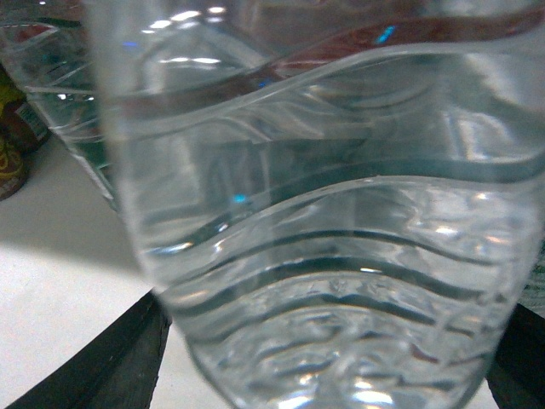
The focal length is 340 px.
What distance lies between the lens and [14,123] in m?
0.300

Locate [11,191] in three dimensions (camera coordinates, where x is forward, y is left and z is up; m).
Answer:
(0.306, 0.241, 0.019)

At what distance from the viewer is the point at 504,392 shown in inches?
2.98

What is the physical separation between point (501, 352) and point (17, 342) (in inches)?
10.69

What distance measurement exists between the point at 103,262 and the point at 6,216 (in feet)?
0.403

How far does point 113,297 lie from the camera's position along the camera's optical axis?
0.767 feet

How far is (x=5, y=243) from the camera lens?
28.1 cm

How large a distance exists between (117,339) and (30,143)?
329mm

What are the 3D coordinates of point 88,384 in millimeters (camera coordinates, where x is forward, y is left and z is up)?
(62, 35, -32)

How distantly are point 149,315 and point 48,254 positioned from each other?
24.1 centimetres

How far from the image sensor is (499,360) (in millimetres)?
76

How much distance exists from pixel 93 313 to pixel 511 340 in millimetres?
238

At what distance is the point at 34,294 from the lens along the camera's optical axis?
0.805 feet

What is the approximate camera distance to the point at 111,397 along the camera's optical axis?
0.219 ft

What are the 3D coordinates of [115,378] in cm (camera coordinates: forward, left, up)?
(6.7, 3.2, -3.3)

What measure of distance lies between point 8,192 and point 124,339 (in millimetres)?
314

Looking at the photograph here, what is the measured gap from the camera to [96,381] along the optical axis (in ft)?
0.208

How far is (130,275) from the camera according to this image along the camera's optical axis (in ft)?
0.797
